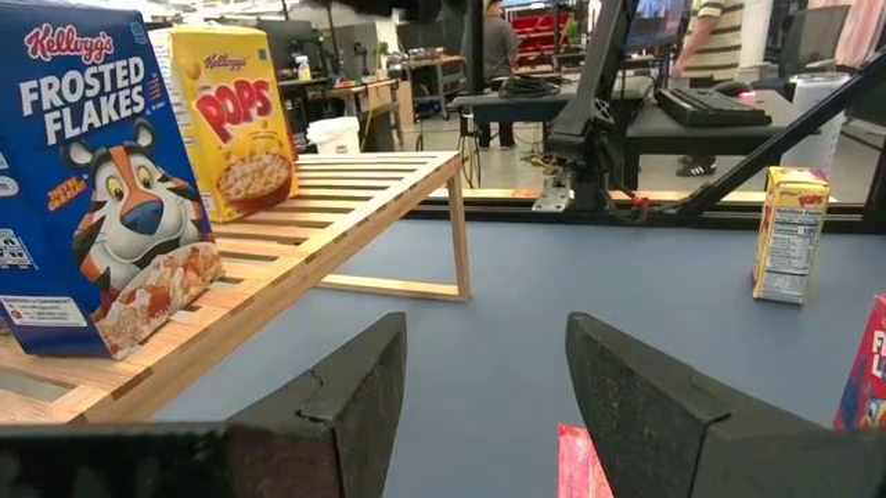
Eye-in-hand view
To bring the blue cereal box seen at [108, 253] to the middle of the view, should the image content be dragged left or right? -> right
Is the yellow cereal box seen at [213, 57] less or more of a hazard to an arm working on the right side of the view than to one on the left? -> less
